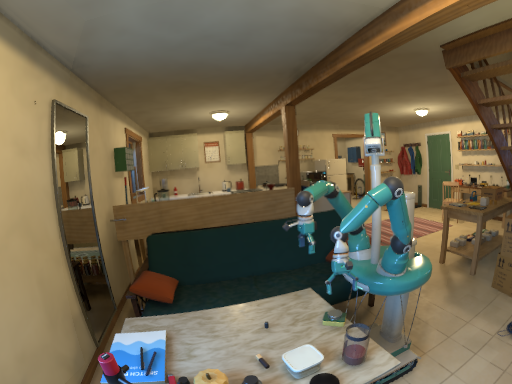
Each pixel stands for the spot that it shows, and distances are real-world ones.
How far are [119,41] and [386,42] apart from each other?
5.807ft

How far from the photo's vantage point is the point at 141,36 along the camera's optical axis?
4.433ft

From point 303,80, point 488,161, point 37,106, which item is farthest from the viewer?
point 488,161

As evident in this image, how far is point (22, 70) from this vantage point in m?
0.900

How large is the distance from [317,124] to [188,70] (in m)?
4.623

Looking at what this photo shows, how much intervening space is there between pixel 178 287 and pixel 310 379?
5.229 ft

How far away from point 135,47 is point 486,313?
368.6 centimetres

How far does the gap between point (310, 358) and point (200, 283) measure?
5.078 ft

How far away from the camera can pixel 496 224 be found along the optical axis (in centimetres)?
352.9

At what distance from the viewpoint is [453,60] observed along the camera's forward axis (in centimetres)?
147.2

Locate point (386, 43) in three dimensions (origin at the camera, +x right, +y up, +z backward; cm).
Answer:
(84.2, 95.8, -128.4)

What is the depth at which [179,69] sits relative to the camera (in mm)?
2056

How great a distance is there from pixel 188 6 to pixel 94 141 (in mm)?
1710

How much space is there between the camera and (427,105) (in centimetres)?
370.4

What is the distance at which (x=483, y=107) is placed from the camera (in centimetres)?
167.7

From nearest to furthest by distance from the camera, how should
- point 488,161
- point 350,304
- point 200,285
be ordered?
point 200,285
point 350,304
point 488,161

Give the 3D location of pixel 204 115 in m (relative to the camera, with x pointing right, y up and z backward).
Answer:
(-0.895, 1.330, -4.196)

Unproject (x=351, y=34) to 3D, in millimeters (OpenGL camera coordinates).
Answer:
(712, 1174, -1539)

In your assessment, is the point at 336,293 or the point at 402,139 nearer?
the point at 336,293

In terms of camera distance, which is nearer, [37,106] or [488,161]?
[37,106]

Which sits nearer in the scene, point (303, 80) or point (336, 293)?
point (336, 293)

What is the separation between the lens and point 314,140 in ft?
20.198

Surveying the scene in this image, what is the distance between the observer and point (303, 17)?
1339mm
